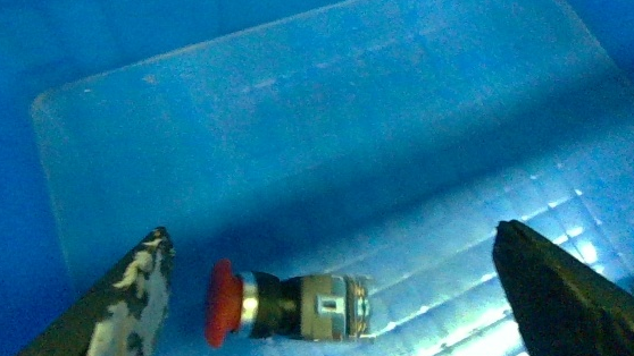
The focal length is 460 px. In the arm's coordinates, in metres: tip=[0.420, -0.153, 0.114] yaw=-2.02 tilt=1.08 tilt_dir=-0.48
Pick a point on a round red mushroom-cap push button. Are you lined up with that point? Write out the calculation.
Round red mushroom-cap push button: at (224, 299)
Where the gripper would land, going straight down: (303, 342)
Gap right in the picture ≈ -0.036 m
Gap up in the picture ≈ 0.014 m
Picture right, in the arm's axes = (cos(yaw), sin(yaw)) = (cos(-2.02), sin(-2.02)) = (-0.434, -0.901)
Picture up, in the arm's axes = (-sin(yaw), cos(yaw)) = (0.901, -0.434)
Move = gap right * picture right + gap up * picture up = -0.036 * (-0.434, -0.901) + 0.014 * (0.901, -0.434) = (0.028, 0.026) m
New position = tip + move = (0.420, -0.153) + (0.028, 0.026) = (0.448, -0.127) m
Length of the move = sqrt(0.028^2 + 0.026^2) = 0.038 m
Lined up (within 0.02 m)? 0.038 >= 0.02, so no
